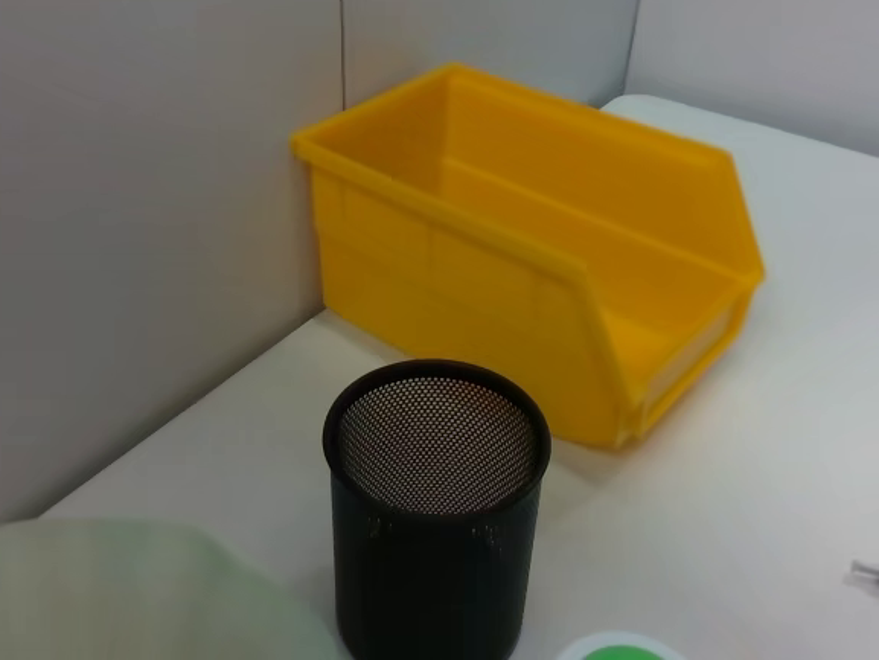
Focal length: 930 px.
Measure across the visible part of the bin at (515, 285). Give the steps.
Actual size ~ 24.4 cm
Edge pixels: (309, 187), (743, 327)
Size in the image = sqrt((743 - 309)**2 + (327 - 187)**2) = 456 px
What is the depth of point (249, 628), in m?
0.34
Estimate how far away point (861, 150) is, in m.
0.76
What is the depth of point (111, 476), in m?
0.46
